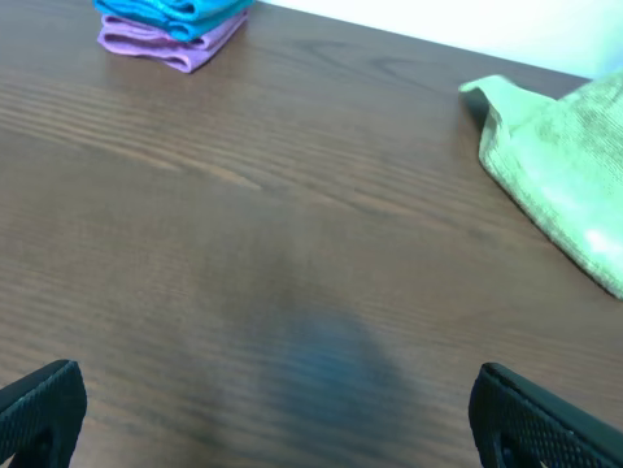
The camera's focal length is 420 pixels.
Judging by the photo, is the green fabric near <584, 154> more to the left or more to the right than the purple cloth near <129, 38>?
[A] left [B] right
B
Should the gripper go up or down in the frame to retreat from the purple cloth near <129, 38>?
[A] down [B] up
A
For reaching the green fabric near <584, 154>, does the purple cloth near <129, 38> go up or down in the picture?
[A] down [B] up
A
